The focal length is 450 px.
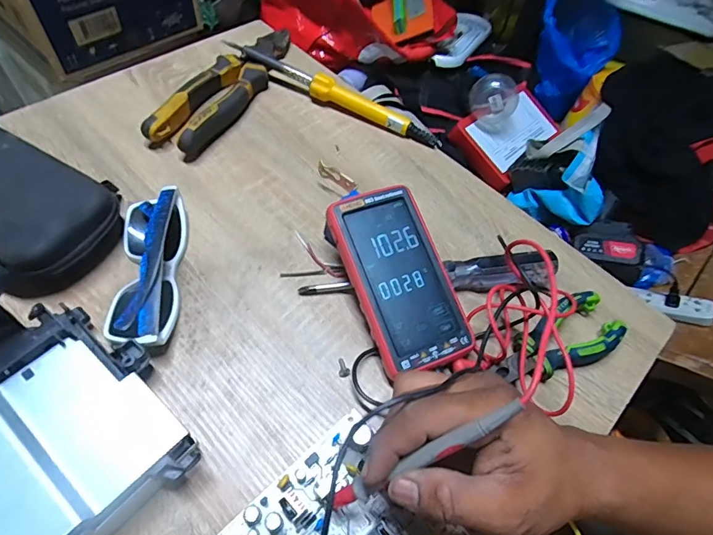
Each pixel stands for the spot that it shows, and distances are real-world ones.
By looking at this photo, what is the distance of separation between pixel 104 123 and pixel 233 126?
12.6 centimetres

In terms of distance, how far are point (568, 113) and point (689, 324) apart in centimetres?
51.4

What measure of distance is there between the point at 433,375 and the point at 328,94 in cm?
34.0

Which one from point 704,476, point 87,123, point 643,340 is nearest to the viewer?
point 704,476

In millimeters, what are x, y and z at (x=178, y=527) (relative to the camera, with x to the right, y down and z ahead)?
(-111, 163, 286)

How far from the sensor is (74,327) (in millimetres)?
308

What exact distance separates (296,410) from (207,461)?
66 mm

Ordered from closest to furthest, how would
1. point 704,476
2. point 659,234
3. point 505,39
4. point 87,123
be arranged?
point 704,476
point 87,123
point 659,234
point 505,39

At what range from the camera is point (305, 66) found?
1.832ft

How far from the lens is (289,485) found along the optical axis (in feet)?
0.980

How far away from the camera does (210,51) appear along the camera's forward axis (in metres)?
0.532

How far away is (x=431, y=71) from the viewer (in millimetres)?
968

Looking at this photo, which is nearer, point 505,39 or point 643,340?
point 643,340

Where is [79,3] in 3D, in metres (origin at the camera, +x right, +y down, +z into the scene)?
(-0.410, -0.391, 0.684)

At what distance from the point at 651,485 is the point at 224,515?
0.268 m

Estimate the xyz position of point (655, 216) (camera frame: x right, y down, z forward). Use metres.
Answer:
(0.584, -0.099, 0.863)

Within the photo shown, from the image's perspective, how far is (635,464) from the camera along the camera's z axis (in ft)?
0.912

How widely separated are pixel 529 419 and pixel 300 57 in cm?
49.5

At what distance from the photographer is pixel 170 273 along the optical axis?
14.80 inches

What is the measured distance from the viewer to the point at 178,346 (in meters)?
0.349

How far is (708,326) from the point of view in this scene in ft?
2.270

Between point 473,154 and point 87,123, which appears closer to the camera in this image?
point 87,123

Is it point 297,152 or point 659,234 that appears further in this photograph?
point 659,234
